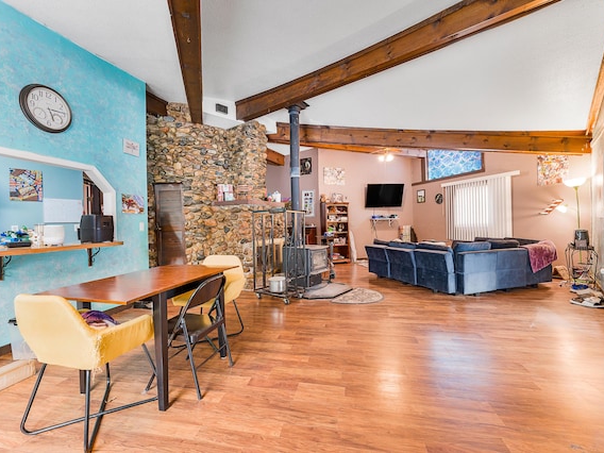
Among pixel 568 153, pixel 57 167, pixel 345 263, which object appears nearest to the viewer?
pixel 57 167

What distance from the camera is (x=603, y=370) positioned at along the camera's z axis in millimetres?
2242

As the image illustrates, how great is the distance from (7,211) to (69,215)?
0.53 metres

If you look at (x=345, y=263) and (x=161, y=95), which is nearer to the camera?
(x=161, y=95)

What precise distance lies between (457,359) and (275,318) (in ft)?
6.18

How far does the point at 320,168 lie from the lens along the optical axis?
798 centimetres

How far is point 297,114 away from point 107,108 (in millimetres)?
2742

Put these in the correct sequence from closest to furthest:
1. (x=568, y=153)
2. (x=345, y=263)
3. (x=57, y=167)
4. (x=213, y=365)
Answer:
(x=213, y=365) < (x=57, y=167) < (x=568, y=153) < (x=345, y=263)

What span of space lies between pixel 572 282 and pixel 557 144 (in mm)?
2507

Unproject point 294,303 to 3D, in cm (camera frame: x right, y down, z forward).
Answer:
(-12, 107, 411)

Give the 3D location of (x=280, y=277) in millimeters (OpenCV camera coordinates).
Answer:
(-338, 768, 4487)

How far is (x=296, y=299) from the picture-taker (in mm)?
4328

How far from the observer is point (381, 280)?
18.5ft

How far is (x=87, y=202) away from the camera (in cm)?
457

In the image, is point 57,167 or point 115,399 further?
point 57,167

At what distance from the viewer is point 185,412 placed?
69.3 inches

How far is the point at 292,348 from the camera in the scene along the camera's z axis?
8.68 ft

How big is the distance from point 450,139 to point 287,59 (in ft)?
13.0

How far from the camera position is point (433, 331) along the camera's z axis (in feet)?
10.00

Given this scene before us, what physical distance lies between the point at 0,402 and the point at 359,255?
24.9 feet

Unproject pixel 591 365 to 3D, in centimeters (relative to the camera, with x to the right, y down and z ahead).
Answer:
(220, 106, 233)

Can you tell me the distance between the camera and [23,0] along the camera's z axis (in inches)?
96.7

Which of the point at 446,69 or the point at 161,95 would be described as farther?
the point at 161,95
